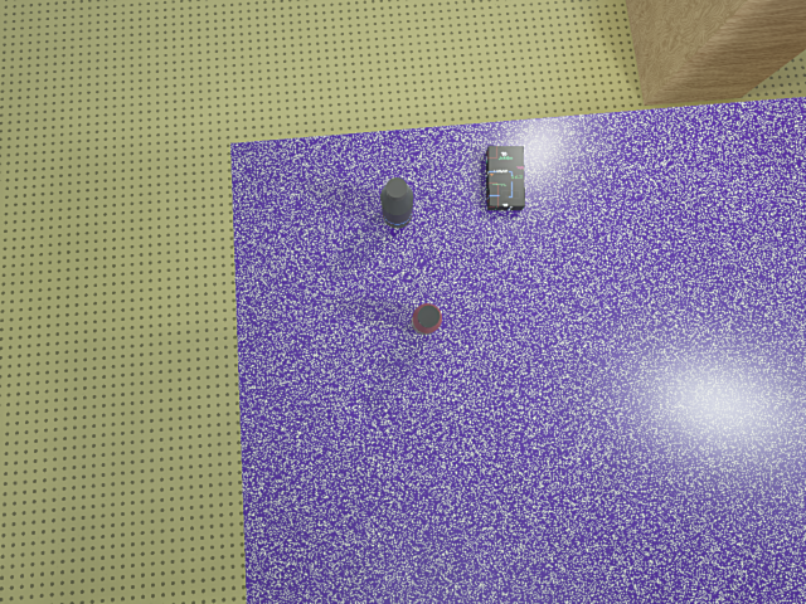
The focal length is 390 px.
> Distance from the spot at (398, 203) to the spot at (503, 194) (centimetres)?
19
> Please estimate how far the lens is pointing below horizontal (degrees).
83
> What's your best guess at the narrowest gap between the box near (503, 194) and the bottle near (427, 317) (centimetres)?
19
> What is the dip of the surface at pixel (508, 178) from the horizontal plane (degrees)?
0
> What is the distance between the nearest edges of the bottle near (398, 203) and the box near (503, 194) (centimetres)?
12
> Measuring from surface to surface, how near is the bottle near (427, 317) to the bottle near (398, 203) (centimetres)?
14
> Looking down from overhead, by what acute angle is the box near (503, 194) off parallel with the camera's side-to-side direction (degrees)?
89
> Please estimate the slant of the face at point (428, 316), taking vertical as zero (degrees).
90
